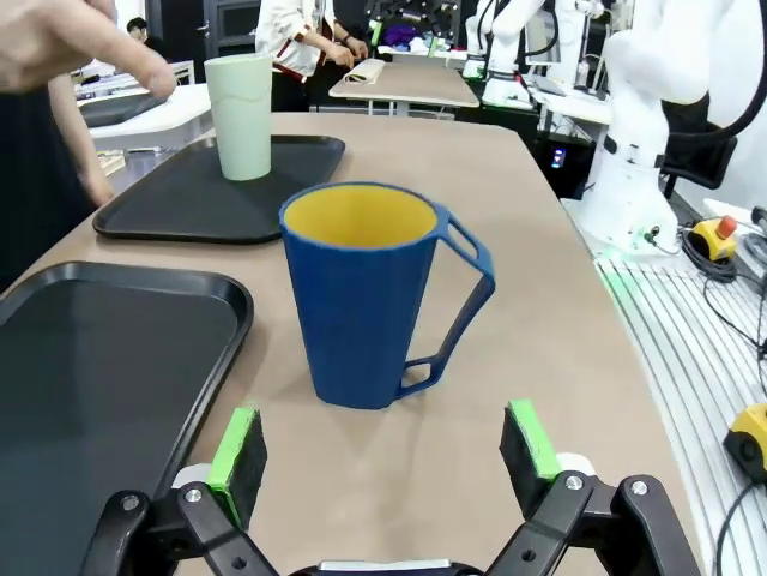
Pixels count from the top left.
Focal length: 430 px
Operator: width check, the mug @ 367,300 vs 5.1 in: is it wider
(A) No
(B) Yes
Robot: (A) No
